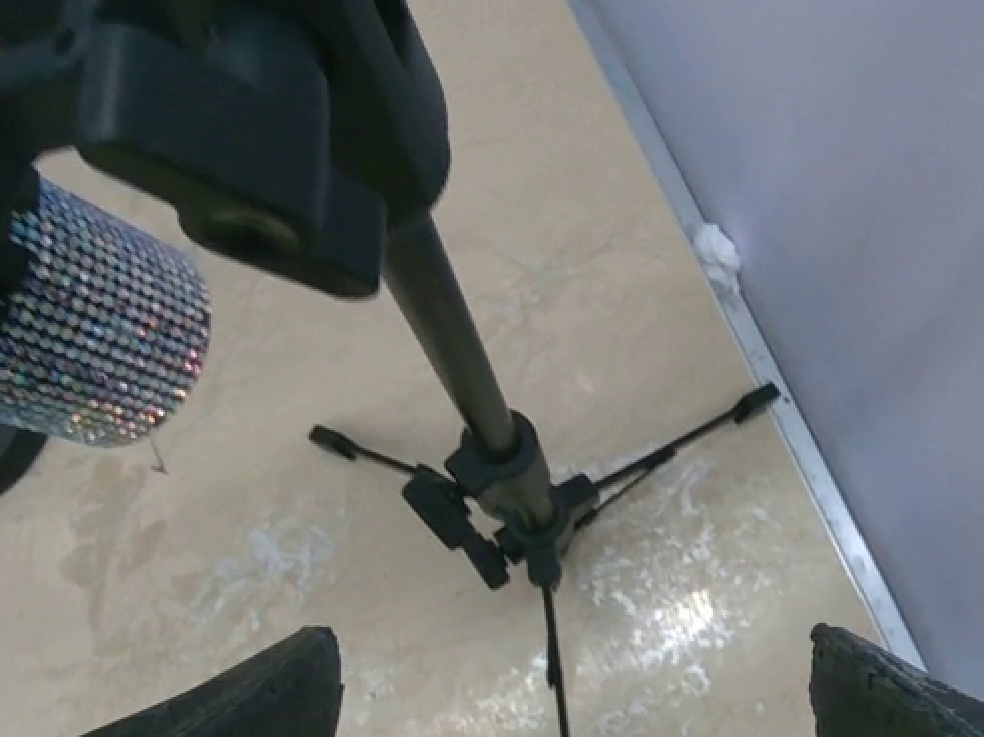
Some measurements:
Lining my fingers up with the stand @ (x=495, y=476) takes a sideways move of 0.8in left.
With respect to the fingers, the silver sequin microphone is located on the left.
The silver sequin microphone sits 4.8in from the camera.
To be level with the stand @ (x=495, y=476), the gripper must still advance 2.6in.
